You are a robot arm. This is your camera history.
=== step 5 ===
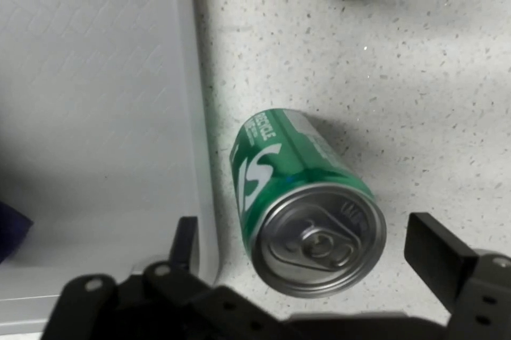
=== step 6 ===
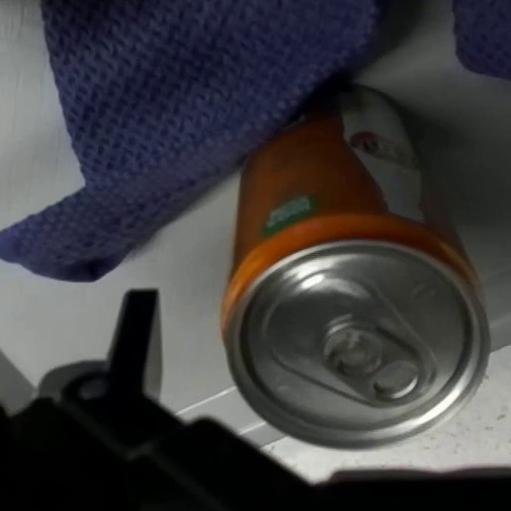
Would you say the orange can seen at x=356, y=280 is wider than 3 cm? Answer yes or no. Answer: Yes
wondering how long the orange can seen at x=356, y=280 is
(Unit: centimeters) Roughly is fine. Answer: 8 cm
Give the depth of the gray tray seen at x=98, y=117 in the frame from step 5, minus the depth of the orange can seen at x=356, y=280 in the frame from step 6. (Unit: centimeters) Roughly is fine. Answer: 8 cm
